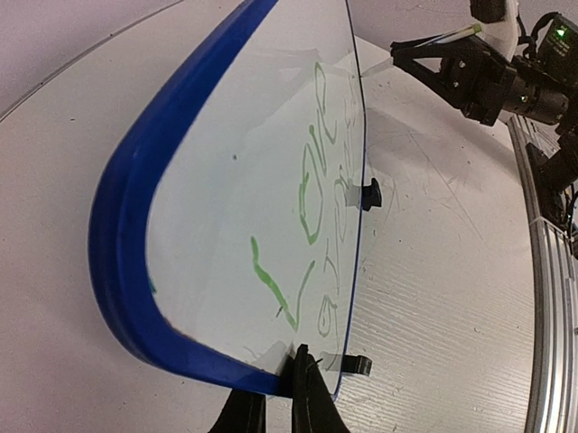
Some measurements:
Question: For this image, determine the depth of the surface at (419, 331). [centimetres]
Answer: 24.5 centimetres

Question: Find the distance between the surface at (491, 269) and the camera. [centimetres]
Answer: 30.3 centimetres

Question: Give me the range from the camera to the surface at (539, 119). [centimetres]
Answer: 24.2 centimetres

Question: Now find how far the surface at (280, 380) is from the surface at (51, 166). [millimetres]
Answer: 294 millimetres

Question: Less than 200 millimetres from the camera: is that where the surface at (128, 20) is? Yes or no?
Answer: no

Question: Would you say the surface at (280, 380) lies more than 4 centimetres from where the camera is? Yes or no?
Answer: yes

